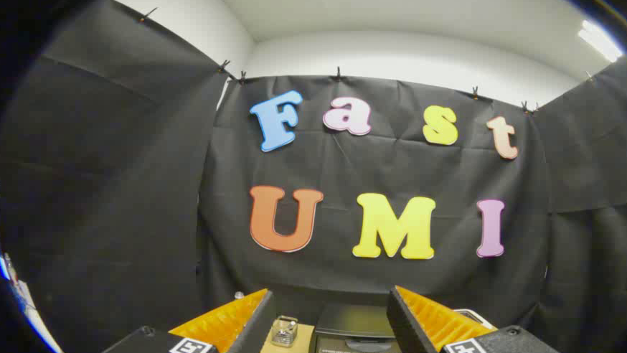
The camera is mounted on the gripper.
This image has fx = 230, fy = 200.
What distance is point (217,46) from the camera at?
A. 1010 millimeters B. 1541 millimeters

B

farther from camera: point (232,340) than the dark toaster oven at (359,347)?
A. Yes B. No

B

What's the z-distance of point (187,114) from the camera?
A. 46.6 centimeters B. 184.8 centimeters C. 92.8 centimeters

C

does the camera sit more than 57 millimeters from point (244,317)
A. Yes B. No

A

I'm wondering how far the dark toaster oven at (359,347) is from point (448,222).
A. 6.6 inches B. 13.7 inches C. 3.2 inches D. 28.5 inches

D

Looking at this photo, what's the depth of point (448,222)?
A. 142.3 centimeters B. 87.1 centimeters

B

